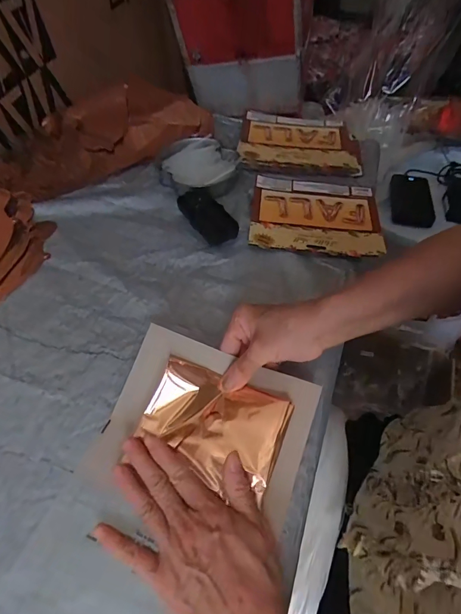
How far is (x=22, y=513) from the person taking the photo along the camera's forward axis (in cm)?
32.7

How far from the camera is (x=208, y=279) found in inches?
19.38

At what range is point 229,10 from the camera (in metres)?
0.989

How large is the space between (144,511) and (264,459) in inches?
4.51

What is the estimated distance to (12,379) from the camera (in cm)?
40.5

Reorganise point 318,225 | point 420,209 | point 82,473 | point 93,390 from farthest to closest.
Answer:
point 420,209 → point 318,225 → point 93,390 → point 82,473

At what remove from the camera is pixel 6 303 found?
0.467m

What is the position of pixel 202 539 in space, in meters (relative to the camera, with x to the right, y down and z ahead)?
(-0.022, 0.184, 0.290)

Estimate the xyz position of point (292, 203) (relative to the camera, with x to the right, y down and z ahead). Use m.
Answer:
(0.098, -0.165, 0.582)

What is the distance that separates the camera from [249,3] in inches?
37.43

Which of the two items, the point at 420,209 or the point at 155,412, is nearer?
the point at 155,412

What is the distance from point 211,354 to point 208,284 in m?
0.125

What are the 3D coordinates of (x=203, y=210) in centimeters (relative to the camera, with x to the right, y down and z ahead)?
(-4.1, -14.6, 55.6)

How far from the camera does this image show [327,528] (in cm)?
42.8

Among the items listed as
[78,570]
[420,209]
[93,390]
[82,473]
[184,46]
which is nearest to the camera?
[78,570]

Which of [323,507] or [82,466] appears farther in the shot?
[323,507]

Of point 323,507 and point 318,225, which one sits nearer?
point 323,507

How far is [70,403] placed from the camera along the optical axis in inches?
15.32

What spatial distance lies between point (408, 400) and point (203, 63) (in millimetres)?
1161

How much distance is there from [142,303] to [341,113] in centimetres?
68.1

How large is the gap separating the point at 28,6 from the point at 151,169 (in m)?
0.426

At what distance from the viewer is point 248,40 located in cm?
109.5

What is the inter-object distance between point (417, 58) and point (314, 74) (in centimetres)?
72.8
